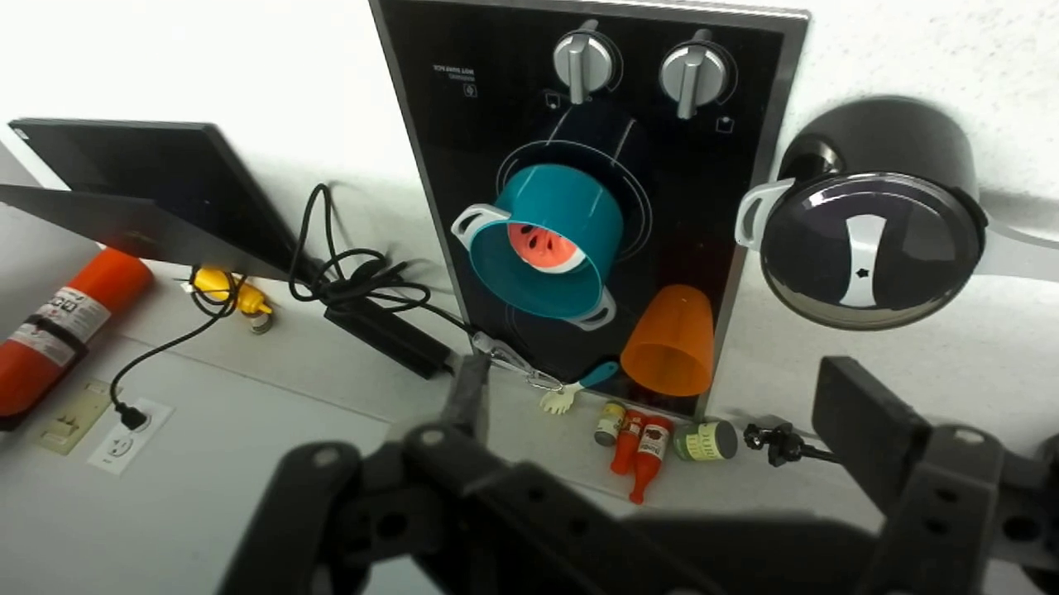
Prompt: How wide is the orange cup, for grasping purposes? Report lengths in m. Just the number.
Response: 0.075

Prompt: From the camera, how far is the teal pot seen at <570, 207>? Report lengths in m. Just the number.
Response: 0.461

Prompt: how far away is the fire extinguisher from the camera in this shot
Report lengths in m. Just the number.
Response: 0.927

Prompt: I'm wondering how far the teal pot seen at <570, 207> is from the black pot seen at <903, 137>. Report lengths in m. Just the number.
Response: 0.217

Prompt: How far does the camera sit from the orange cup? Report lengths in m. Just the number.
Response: 0.503

